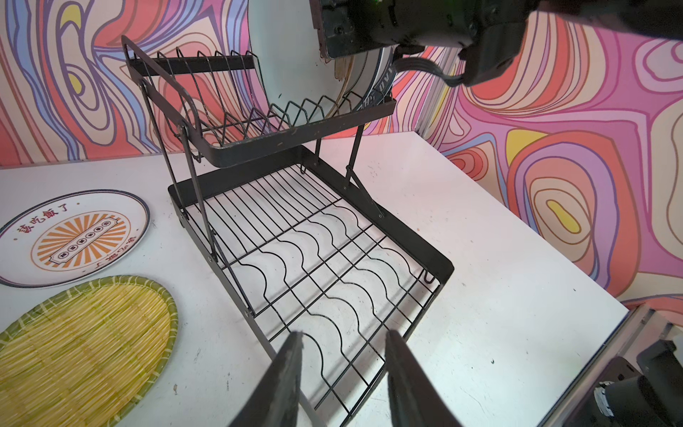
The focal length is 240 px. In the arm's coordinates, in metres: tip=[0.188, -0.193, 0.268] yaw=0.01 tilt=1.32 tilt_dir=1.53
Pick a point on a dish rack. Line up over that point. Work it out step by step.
Dish rack: at (321, 265)
Spot straight below the gripper: below the image
Error right in the image ≈ 0.017 m
Error up in the image ≈ 0.210 m
Image right, in the arm's axes = (cos(yaw), sin(yaw)) = (cos(0.01), sin(0.01)) = (1.000, 0.010)
Image up, in the arm's axes = (-sin(yaw), cos(yaw)) = (-0.010, 1.000)
Move = error right × image right + error up × image up = 0.017 × (1.000, 0.010) + 0.210 × (-0.010, 1.000) = (0.015, 0.210) m
Target = tip + move = (0.188, -0.193) + (0.015, 0.210) = (0.203, 0.017) m
Distance to move = √(0.015² + 0.210²) = 0.211 m
Lined up already (within 0.02 m)? 0.211 ≥ 0.02, so no
